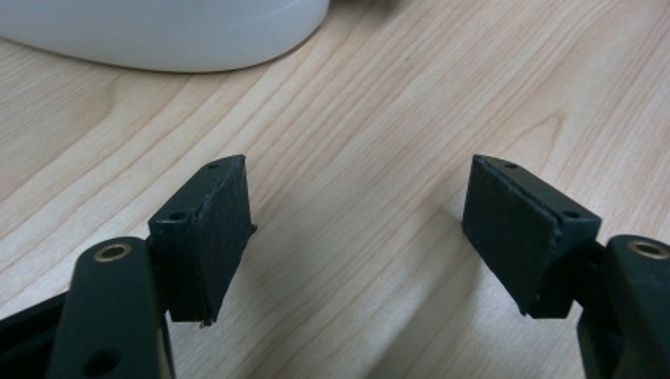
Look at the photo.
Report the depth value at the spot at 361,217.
roughly 10.8 cm
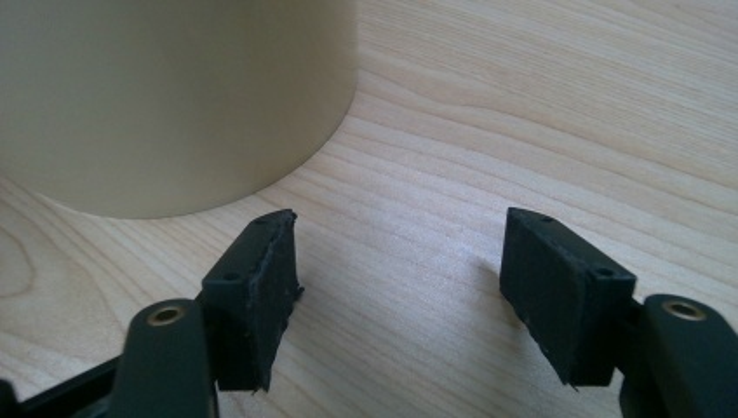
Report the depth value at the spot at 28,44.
roughly 6.5 cm
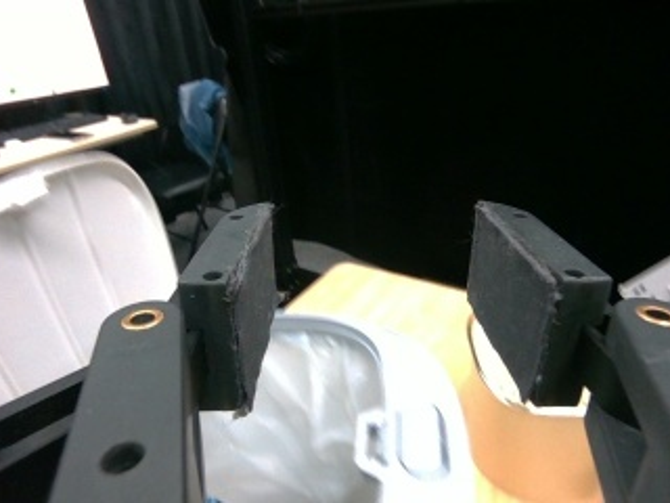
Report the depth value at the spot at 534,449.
roughly 38.0 cm
